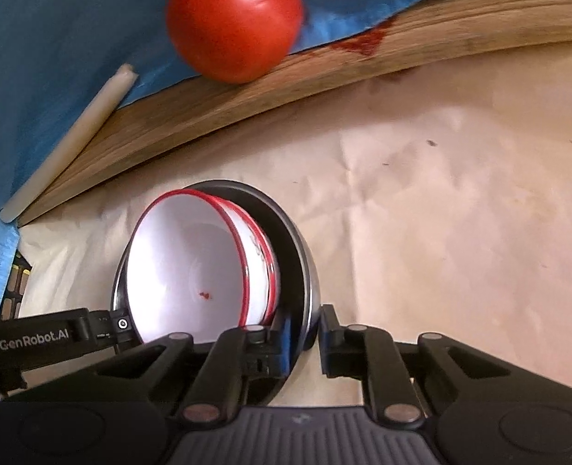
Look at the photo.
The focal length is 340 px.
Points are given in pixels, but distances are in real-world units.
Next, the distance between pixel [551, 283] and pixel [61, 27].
The actual distance between pixel [551, 283] and pixel [61, 27] is close to 34.7 cm.

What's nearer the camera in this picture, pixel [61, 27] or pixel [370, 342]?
Looking at pixel [61, 27] and pixel [370, 342], the camera sits closer to pixel [370, 342].

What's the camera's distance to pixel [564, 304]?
The depth of pixel [564, 304] is 11.9 cm.

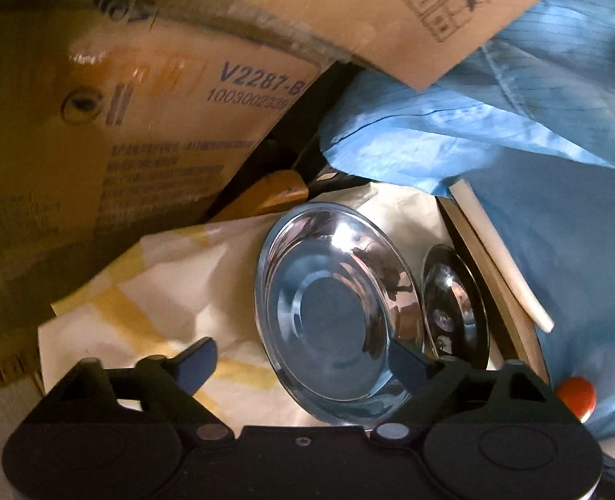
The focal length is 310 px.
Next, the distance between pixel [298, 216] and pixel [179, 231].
The actual distance between pixel [298, 216] and pixel [179, 231] is close to 7.5 cm.

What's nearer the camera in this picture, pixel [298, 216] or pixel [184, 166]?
Looking at pixel [298, 216] and pixel [184, 166], the camera sits closer to pixel [184, 166].

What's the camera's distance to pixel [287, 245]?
The depth of pixel [287, 245] is 19.5 cm.

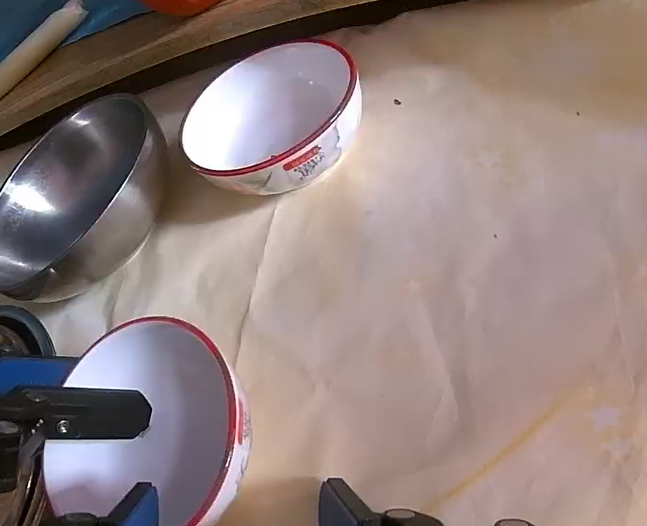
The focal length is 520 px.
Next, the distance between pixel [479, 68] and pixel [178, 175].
The actual distance between pixel [479, 68] and pixel [178, 175] is close to 16.8 cm.

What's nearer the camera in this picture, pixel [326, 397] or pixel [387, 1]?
Looking at pixel [326, 397] and pixel [387, 1], the camera sits closer to pixel [326, 397].

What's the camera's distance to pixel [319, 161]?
The depth of pixel [319, 161] is 21.6 cm.

